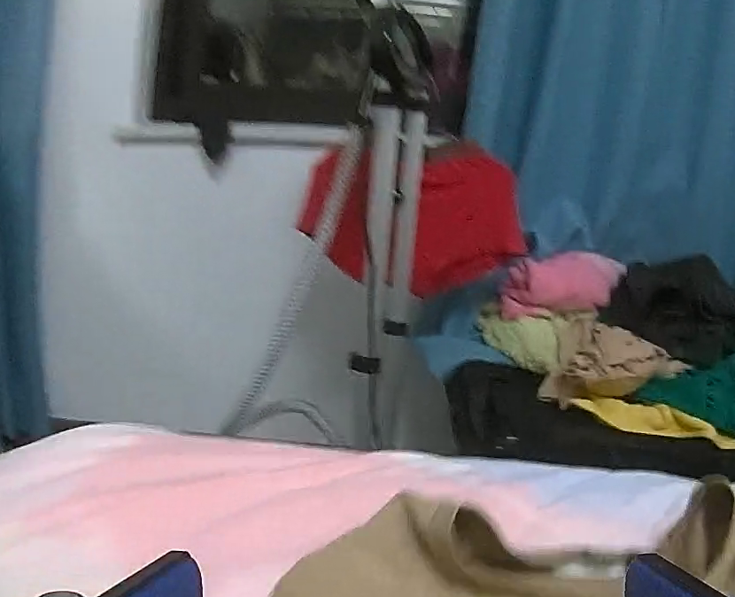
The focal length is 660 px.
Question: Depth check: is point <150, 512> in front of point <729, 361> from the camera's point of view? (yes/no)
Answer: yes

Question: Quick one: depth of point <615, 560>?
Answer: 15.0 in

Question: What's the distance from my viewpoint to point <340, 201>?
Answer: 43.4 in

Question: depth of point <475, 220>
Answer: 45.7 in

